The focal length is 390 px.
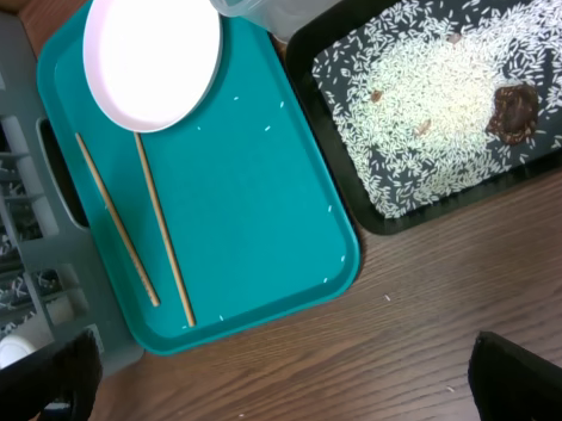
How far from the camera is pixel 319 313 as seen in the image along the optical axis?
1.258 ft

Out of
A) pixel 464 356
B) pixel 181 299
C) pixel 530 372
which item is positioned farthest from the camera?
pixel 181 299

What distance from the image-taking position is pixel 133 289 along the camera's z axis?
471 millimetres

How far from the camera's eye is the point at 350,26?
0.334 meters

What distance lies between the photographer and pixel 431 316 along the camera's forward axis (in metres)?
0.340

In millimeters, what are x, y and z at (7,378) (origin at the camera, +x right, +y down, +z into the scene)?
(-48, 29, 67)

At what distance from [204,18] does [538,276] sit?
386 mm

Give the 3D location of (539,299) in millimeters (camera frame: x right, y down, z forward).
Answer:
(206, 71, 305)

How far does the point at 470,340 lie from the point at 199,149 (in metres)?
0.317

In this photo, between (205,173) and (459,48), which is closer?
(459,48)

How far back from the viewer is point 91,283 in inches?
17.77

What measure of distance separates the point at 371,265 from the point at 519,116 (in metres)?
0.171

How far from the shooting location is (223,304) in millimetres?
423

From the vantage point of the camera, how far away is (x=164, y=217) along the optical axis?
0.442 m

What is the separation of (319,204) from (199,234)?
5.56 inches

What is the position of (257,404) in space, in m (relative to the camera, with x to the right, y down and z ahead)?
(-0.026, 0.214, 0.424)

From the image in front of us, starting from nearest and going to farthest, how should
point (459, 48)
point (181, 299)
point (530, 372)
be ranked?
point (530, 372) < point (459, 48) < point (181, 299)

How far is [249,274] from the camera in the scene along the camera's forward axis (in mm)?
406

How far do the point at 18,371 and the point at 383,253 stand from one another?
1.035 feet

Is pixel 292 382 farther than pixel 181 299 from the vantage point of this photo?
No

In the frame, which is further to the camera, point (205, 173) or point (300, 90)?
point (205, 173)

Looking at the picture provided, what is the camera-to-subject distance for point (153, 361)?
0.481 m

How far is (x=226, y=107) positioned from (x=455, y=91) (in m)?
0.216
